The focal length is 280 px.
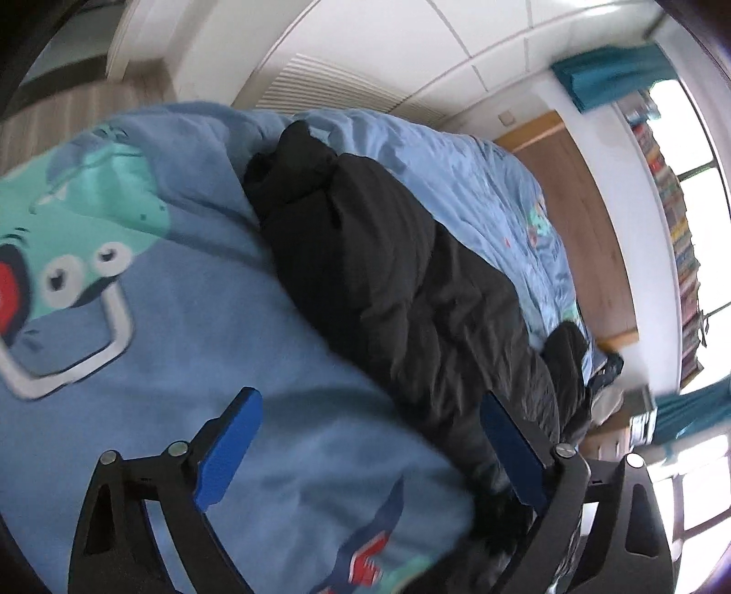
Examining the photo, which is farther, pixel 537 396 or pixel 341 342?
pixel 537 396

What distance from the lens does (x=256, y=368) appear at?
14.5 cm

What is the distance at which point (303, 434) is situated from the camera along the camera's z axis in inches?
5.85

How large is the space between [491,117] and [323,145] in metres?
1.701

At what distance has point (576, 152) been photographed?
42.51 inches

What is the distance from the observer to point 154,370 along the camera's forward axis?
0.106 meters

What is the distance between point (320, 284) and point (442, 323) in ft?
0.324

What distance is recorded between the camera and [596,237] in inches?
48.19

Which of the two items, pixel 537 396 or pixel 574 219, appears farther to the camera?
pixel 574 219

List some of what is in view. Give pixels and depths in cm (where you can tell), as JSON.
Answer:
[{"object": "wooden headboard", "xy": [580, 237], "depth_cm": 128.2}, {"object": "blue duvet", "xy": [283, 347], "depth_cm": 15.8}, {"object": "sleeve", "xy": [365, 256], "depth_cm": 15.6}, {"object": "wardrobe", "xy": [388, 59]}]

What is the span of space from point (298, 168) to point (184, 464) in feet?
0.536

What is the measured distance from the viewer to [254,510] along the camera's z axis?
0.391 ft

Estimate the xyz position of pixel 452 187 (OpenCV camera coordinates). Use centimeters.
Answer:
(14.6, -22.0, 45.2)

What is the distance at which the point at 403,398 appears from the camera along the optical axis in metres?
0.174

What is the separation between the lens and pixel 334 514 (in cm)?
15.0

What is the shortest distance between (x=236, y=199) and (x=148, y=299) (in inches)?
3.32

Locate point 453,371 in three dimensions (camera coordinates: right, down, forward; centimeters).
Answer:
(5.9, 4.2, 19.1)

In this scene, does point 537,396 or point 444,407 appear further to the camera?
point 537,396
